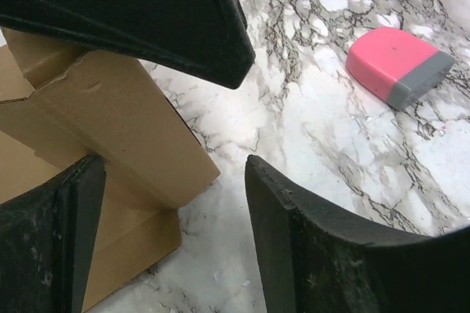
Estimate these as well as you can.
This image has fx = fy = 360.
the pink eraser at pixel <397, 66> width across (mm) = 54
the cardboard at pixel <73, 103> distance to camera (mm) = 117
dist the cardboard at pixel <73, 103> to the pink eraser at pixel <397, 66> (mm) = 199
